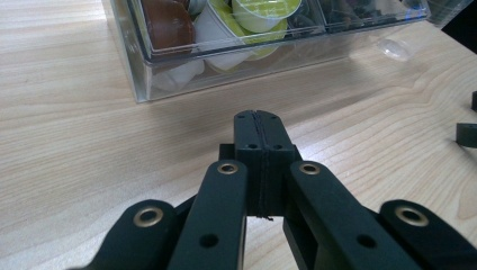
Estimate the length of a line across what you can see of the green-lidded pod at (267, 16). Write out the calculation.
True size ≈ 3.7 cm
Endpoints: (234, 16), (289, 16)
Size in the image = 289 - 234 = 55 px
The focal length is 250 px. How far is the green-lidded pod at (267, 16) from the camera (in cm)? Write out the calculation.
Distance = focal length * true size / size in the image = 250 * 3.7 / 55 = 16.8 cm
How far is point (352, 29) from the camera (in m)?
0.19
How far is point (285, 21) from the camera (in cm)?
16.8
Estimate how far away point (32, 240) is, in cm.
14.1
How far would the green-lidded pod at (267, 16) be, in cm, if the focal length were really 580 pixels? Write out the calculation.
Distance = focal length * true size / size in the image = 580 * 3.7 / 55 = 39.0 cm
